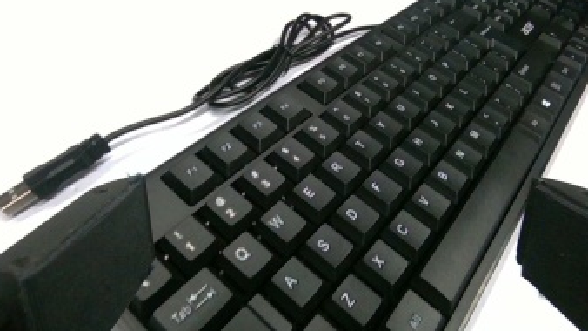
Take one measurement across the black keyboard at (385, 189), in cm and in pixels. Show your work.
True span ≈ 13.1 cm
Edge pixels: (236, 115), (503, 248)
Span in pixels = √((503 - 236)² + (248 - 115)²) = 298 px
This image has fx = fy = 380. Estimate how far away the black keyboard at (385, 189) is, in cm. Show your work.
Distance = focal length × true span / span in pixels = 380 × 13.1 / 298 = 16.7 cm
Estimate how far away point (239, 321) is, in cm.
12.1
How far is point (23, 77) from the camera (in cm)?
20.3
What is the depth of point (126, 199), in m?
0.075
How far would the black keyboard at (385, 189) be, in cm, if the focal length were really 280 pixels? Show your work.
Distance = focal length × true span / span in pixels = 280 × 13.1 / 298 = 12.3 cm
